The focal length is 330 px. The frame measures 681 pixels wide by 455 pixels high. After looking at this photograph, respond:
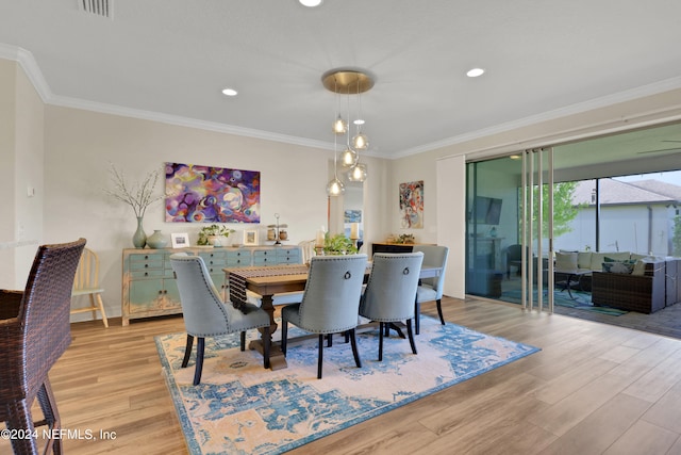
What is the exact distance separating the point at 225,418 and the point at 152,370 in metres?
1.06

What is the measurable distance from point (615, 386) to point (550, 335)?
121 centimetres

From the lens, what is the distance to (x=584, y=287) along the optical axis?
619 cm

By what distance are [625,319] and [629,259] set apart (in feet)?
4.65

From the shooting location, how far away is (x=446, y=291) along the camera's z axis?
5.76 metres

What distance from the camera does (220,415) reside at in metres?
2.07

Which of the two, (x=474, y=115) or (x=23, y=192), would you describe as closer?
(x=23, y=192)

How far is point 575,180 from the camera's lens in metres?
6.85

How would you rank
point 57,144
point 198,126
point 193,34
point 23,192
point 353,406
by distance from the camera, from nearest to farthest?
point 353,406
point 193,34
point 23,192
point 57,144
point 198,126

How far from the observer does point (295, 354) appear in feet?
10.1

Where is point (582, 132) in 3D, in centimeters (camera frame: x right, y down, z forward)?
(293, -115, 406)

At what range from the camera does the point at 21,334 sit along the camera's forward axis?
1089mm

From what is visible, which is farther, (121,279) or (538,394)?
(121,279)

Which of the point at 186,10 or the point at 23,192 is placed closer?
the point at 186,10

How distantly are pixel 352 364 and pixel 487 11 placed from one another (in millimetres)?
2859

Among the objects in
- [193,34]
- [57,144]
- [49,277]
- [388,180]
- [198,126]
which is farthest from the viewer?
[388,180]

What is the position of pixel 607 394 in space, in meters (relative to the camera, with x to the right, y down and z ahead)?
(1.86, 1.17, 2.34)

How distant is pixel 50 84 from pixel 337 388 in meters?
4.26

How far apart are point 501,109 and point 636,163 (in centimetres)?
329

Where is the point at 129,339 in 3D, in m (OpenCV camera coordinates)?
(-2.18, 1.16, 3.46)

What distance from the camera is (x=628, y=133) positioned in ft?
13.4

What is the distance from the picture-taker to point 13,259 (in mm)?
2879

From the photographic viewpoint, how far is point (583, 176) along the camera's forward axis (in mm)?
6684
